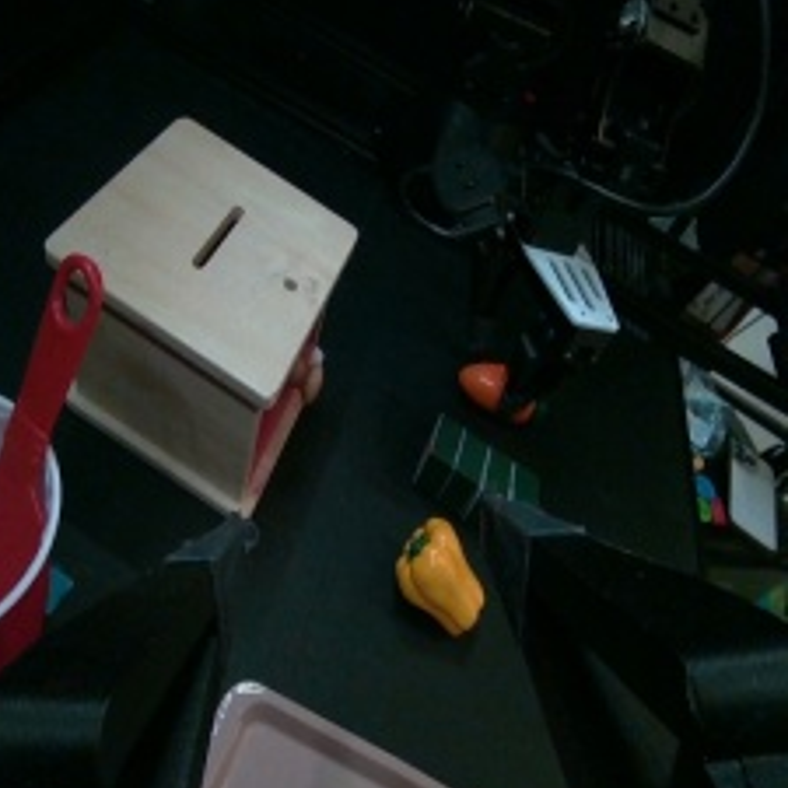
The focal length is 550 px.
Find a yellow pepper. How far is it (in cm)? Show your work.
Position in the image: (436, 572)
Endpoints: (407, 595), (467, 565)
Size in the image = sqrt((467 - 407)^2 + (595 - 565)^2) = 67 px
Real size: about 4.5 cm
Distance = focal length * real size / size in the image = 550 * 4.5 / 67 = 36.9 cm
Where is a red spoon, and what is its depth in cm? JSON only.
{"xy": [8, 530], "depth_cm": 25.7}
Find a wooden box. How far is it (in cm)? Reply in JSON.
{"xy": [218, 274], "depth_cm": 36.1}
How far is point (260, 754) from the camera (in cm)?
33.3
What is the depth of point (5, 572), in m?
0.26
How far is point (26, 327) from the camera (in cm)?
42.9
